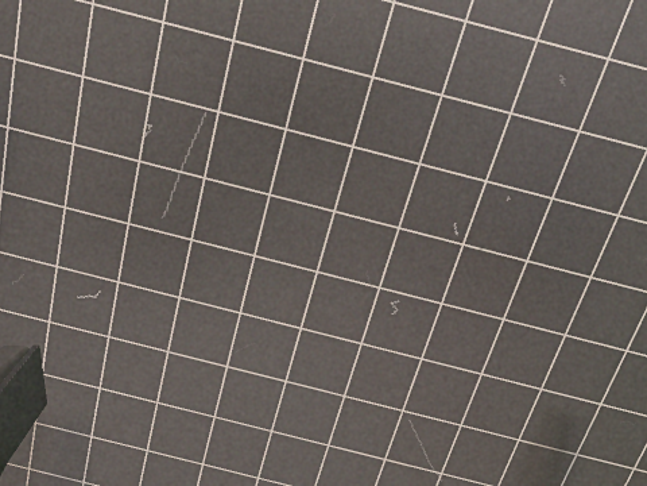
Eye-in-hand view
- Along the viewing direction, how far away is the spot at pixel (x=178, y=7)?
- About 11.1 cm
- Between the spot at pixel (x=492, y=462) and the spot at pixel (x=197, y=6), which is further from where the shot was taken?
- The spot at pixel (x=492, y=462)
- How far is the spot at pixel (x=467, y=286) from me, looking through this camera?
- About 12.8 cm
- camera to the spot at pixel (x=349, y=213) distance pls
- About 12.3 cm
- How far is the spot at pixel (x=489, y=122) from me, looking through this camera?
- About 11.8 cm
